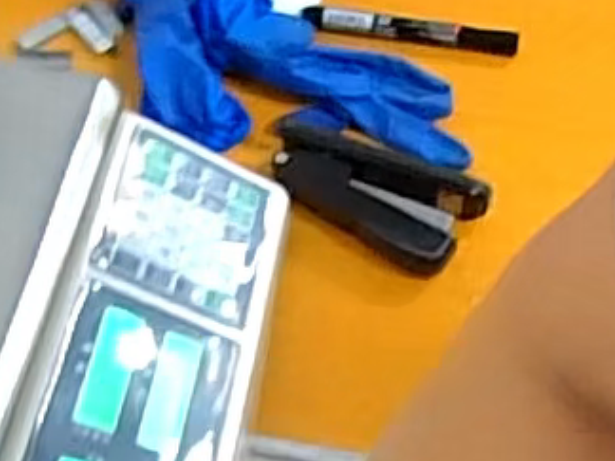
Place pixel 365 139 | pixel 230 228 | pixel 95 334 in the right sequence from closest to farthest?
pixel 95 334
pixel 230 228
pixel 365 139

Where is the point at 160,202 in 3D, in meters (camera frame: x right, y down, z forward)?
(-0.073, -0.014, 0.548)

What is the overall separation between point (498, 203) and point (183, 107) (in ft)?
0.647

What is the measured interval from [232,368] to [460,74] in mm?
249

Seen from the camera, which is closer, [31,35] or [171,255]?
[171,255]

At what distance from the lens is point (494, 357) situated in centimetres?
26.9

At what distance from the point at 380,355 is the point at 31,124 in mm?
214

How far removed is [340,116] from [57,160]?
19.2 cm

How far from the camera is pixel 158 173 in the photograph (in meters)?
0.552

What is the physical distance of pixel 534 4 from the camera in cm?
69.4

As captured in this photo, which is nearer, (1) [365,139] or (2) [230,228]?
(2) [230,228]

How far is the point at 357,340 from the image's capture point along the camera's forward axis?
23.22 inches

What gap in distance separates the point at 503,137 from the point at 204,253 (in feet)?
0.673

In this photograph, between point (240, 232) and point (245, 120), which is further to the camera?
point (245, 120)

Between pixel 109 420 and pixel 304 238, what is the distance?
173mm

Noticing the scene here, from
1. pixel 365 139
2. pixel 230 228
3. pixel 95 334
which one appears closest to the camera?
pixel 95 334

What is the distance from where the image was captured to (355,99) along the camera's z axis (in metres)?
0.644

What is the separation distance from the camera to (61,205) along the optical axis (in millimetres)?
509

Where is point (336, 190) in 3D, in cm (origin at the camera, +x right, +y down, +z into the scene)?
(1.6, -2.2, 60.3)

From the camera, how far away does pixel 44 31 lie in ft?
2.248

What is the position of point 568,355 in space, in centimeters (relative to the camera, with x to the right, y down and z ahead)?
(6.0, 2.9, 24.8)

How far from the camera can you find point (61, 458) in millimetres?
476

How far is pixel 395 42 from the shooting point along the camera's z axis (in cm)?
67.5
